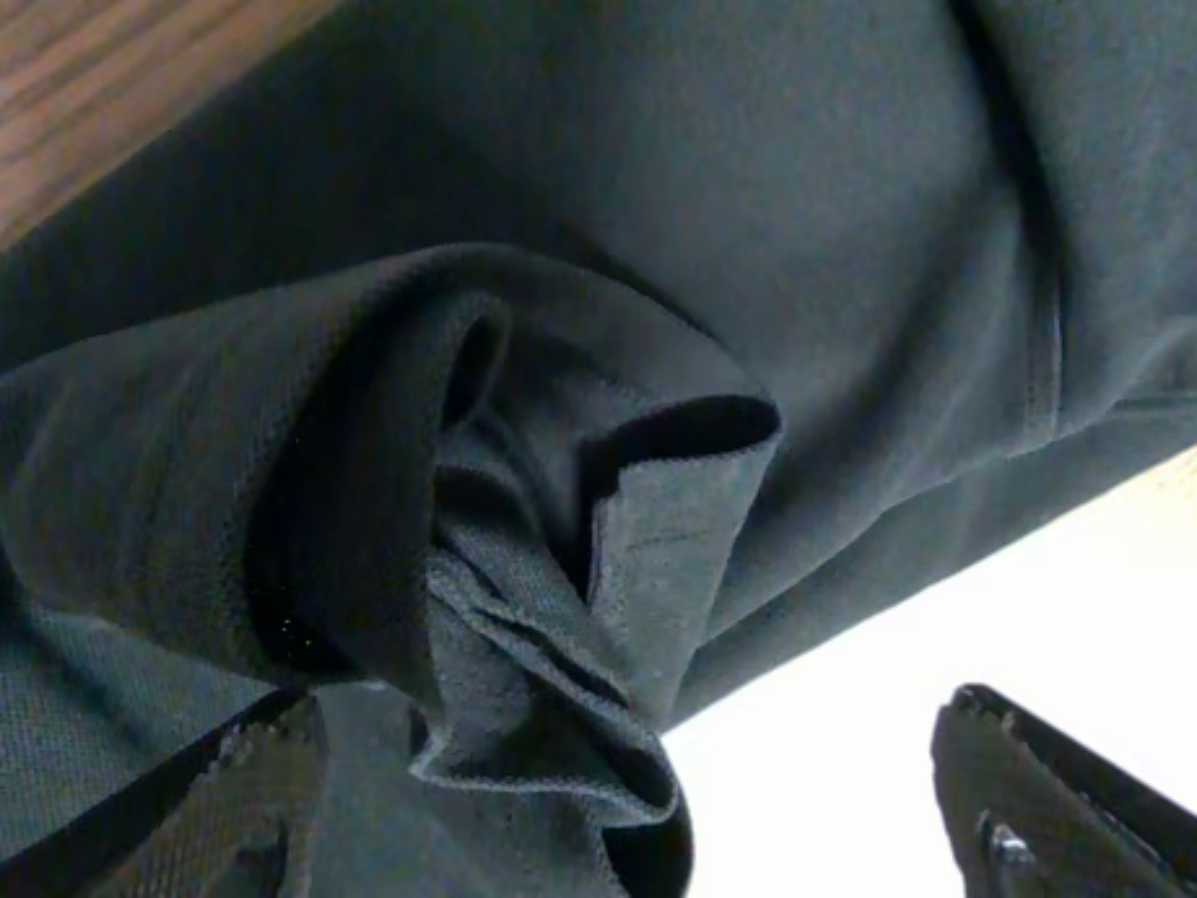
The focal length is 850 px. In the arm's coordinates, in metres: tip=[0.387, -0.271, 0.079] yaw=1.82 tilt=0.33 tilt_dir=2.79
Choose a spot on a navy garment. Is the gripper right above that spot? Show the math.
Navy garment: at (666, 286)
Spot straight below the gripper: (572, 575)
Gap right in the picture: about 0.019 m
Gap up in the picture: about 0.049 m
Picture right, in the arm's axes = (cos(yaw), sin(yaw)) = (cos(1.82), sin(1.82)) = (-0.247, 0.969)
Picture up, in the arm's axes = (-sin(yaw), cos(yaw)) = (-0.969, -0.247)
Move = gap right * picture right + gap up * picture up = 0.019 * (-0.247, 0.969) + 0.049 * (-0.969, -0.247) = (-0.052, 0.006) m
Goal = tip + move = (0.387, -0.271) + (-0.052, 0.006) = (0.335, -0.265) m
Length of the move = sqrt((-0.052)^2 + 0.006^2) = 0.052 m
Lined up (within 0.02 m)? 0.052 >= 0.02, so no
